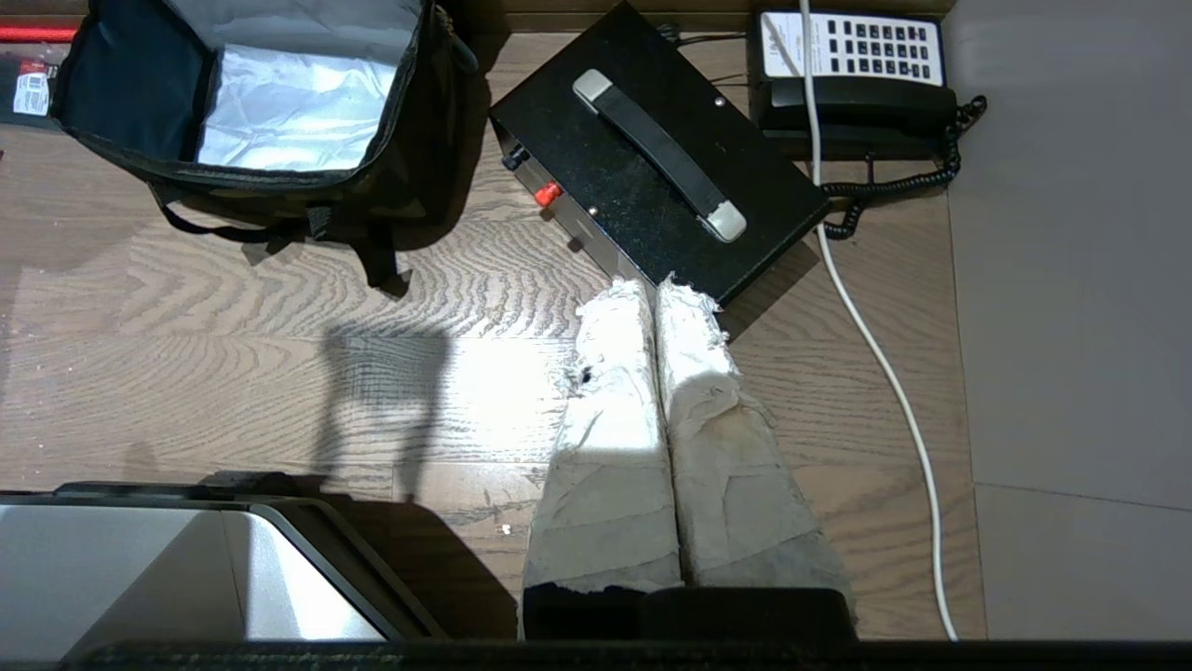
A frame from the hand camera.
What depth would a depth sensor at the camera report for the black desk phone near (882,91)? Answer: ~61.6 centimetres.
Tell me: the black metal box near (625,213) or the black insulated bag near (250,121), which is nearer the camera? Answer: The black metal box.
